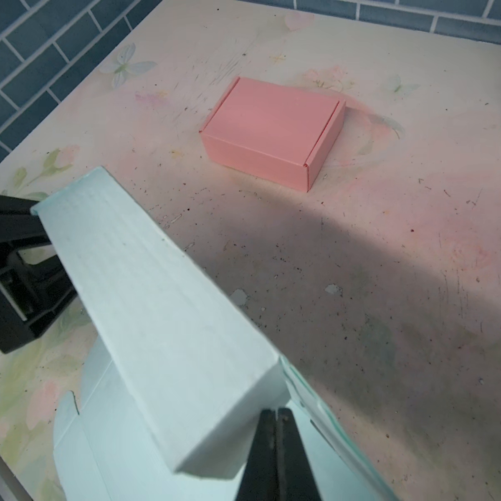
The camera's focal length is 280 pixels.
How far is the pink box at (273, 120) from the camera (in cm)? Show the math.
Real size ~ 11.3 cm
Edges: (255, 175), (285, 86)
Size in pixels = sqrt((285 - 255)**2 + (175 - 86)**2) = 94 px
Distance from the camera = focal length * real size / size in pixels = 280 * 11.3 / 94 = 33.7 cm
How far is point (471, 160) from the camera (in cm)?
32.8
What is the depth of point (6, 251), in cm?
13.0
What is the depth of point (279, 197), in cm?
35.0
